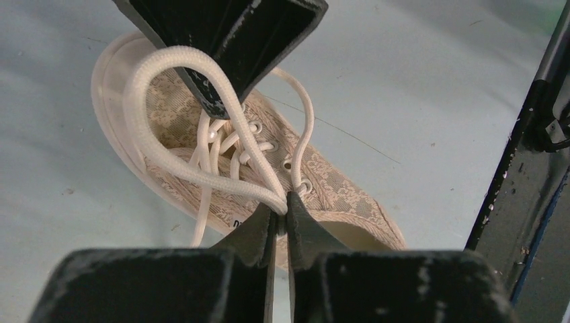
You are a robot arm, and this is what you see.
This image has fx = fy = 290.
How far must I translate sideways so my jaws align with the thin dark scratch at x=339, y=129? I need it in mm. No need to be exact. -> right 46 mm
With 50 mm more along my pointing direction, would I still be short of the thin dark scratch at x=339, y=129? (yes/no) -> yes
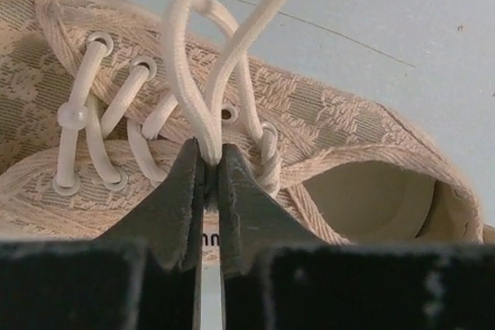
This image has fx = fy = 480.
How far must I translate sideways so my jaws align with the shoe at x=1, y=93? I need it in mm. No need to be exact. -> left 71 mm
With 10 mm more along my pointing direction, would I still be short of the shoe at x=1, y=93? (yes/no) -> yes
